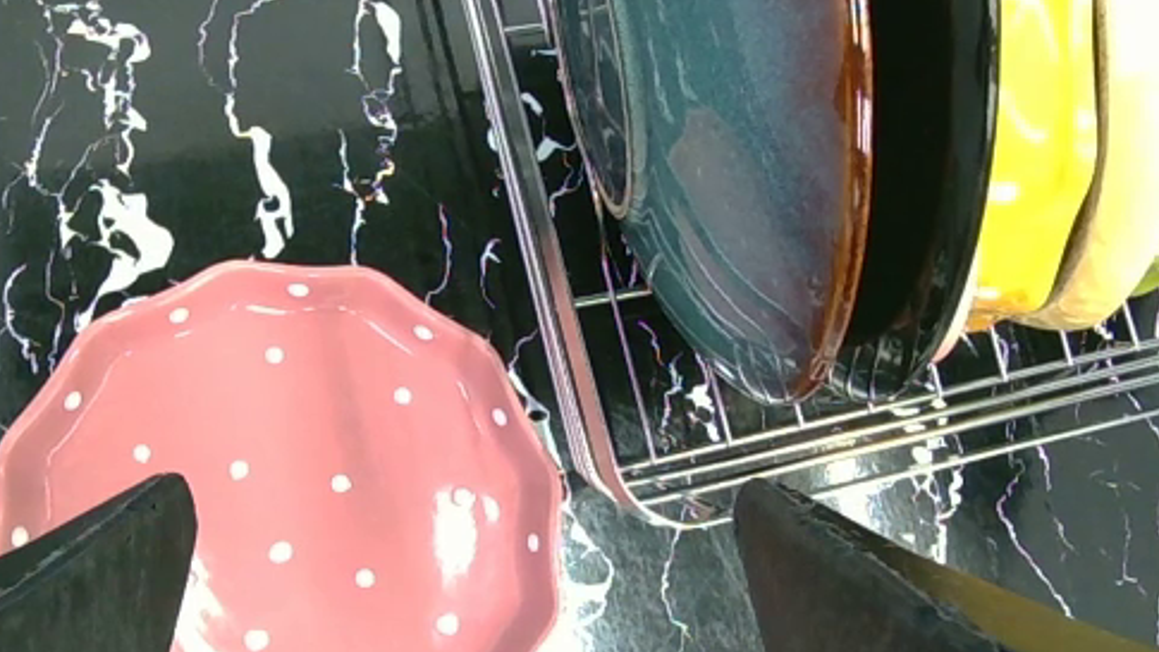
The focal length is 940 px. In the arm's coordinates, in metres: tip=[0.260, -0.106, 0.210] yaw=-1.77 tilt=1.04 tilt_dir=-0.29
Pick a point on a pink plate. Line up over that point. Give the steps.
Pink plate: pixel (371, 600)
Going straight down, the gripper lands at: (399, 516)
Error right in the image ≈ -0.009 m
Error up in the image ≈ -0.030 m
Image right, in the arm's axes = (cos(yaw), sin(yaw)) = (cos(-1.77), sin(-1.77)) = (-0.198, -0.980)
Image up, in the arm's axes = (-sin(yaw), cos(yaw)) = (0.980, -0.198)
Move = error right * image right + error up * image up = -0.009 * (-0.198, -0.980) + (-0.030) * (0.980, -0.198) = (-0.028, 0.015) m
New position = tip + move = (0.260, -0.106) + (-0.028, 0.015) = (0.232, -0.091) m
Distance to move = sqrt((-0.028)^2 + 0.015^2) = 0.032 m
Lined up already (within 0.02 m)? 0.032 >= 0.02, so no
